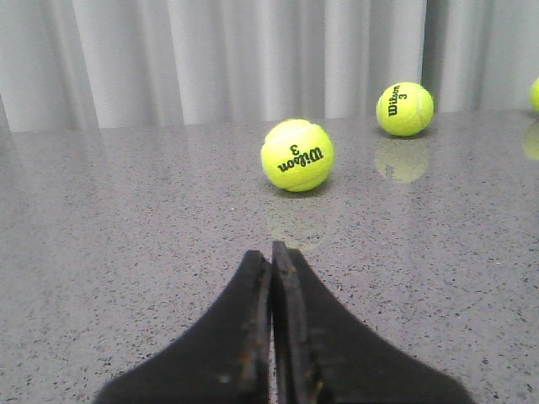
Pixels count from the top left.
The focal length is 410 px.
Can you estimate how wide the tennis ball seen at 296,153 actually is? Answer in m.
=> approximately 0.064 m
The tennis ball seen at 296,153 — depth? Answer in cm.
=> approximately 36.1 cm
